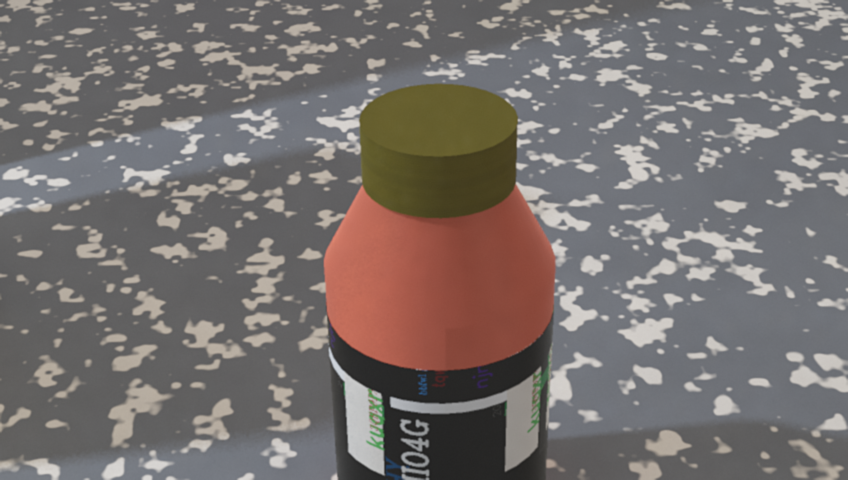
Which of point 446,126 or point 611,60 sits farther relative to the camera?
point 611,60

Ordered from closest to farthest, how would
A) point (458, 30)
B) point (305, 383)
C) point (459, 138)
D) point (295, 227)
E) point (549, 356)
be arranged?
1. point (459, 138)
2. point (549, 356)
3. point (305, 383)
4. point (295, 227)
5. point (458, 30)

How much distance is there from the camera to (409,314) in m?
0.248

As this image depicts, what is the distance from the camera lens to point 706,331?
0.365 meters

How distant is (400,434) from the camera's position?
0.863ft

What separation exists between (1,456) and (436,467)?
122 millimetres

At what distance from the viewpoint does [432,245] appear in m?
0.246

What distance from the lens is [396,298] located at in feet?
0.814

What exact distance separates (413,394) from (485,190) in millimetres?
43

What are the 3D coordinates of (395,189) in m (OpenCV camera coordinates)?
(-0.005, -0.009, 0.244)

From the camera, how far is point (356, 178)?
0.440 meters

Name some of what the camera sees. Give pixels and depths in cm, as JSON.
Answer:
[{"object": "bottle", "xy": [440, 297], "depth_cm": 24.7}]

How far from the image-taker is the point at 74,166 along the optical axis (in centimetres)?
44.9

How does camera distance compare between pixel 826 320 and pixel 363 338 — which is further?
pixel 826 320

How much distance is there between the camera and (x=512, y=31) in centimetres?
54.1

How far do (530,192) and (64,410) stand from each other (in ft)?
0.548

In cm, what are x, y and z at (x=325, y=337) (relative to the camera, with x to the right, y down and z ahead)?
(-2.7, 2.7, 36.5)
